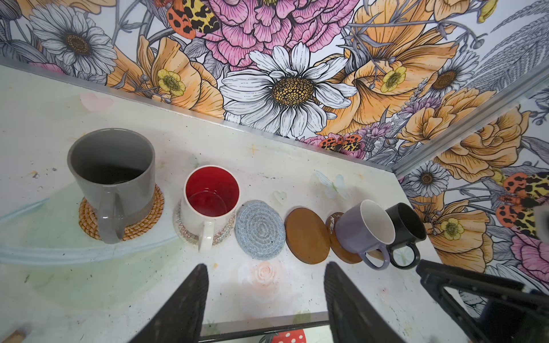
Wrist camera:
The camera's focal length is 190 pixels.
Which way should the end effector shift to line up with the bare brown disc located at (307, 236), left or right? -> right
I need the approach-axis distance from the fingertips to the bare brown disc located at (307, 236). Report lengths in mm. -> about 238 mm
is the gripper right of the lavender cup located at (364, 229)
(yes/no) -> no
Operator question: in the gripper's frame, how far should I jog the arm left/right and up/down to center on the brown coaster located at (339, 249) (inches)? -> 6.3 in to the right, 10.1 in down
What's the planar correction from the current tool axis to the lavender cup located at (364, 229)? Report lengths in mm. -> 189 mm to the right, 181 mm down
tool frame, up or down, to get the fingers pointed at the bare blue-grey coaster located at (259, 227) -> down
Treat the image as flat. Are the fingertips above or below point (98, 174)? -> below
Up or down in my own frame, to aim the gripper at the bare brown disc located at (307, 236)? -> down
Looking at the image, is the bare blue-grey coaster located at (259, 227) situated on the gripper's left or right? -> left
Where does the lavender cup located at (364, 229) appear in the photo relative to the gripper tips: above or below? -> above
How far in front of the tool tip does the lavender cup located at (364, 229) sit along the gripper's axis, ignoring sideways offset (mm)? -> about 217 mm
